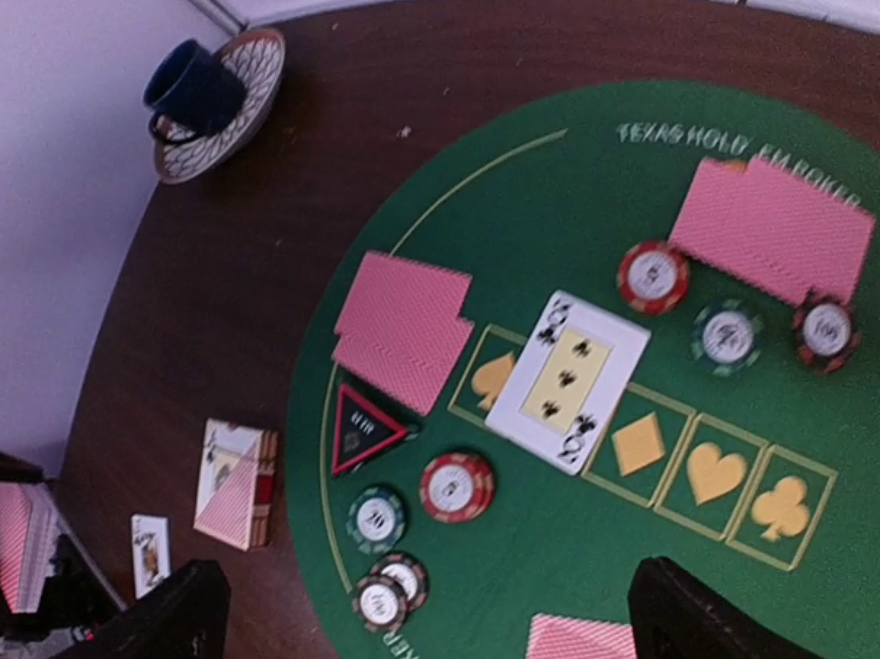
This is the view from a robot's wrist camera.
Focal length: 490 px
### How far forward of the tool tip is the card at x=557, y=399, along the tool axis?
I'd say 0.170 m.

### Would the gripper have to move left or right to meet the card at x=557, y=399?
For the card at x=557, y=399, it's right.

